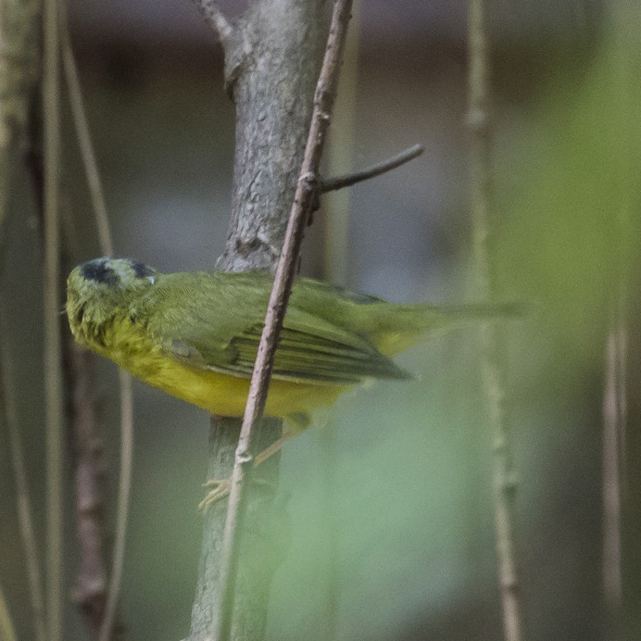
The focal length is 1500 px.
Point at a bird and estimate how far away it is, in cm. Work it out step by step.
Position in the image: (229, 329)
Opposite edges: (69, 322), (519, 312)
Size in pixels = sqrt((519 - 69)**2 + (322 - 312)**2) = 450 px
Actual size ~ 10.2 cm
Distance = focal length * actual size / size in pixels = 1500 * 10.2 / 450 = 34.0 cm
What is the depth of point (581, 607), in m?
0.430
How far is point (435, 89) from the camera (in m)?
0.423
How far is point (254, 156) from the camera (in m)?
0.284
